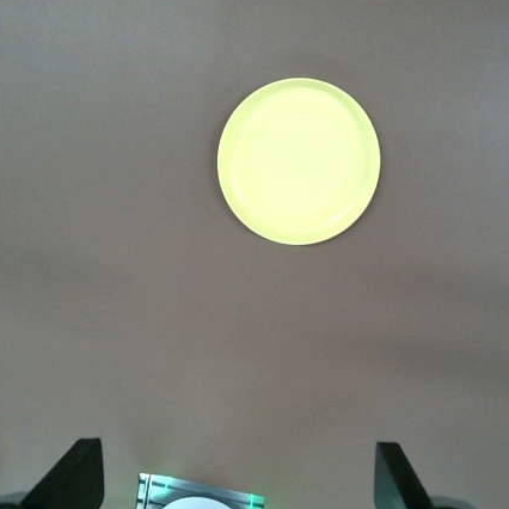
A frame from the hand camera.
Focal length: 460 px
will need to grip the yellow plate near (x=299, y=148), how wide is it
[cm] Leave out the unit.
18.7
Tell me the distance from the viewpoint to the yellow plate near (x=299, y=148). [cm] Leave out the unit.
53.5
